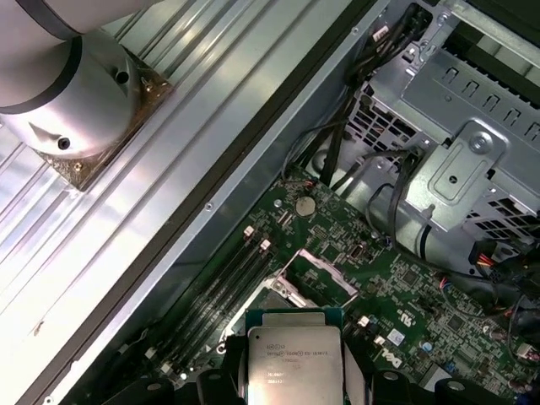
distance camera the cpu cover @ (x=339, y=281)
[centimeters] No need to be exact. Just the number. 32
Need the farther of the spot at (x=359, y=78) and the spot at (x=148, y=24) from the camera. spot at (x=148, y=24)
If you stretched a string from the spot at (x=20, y=328) straight to the cpu cover @ (x=339, y=281), how long would it be? [centimeters] No need to be exact. Just the number. 34
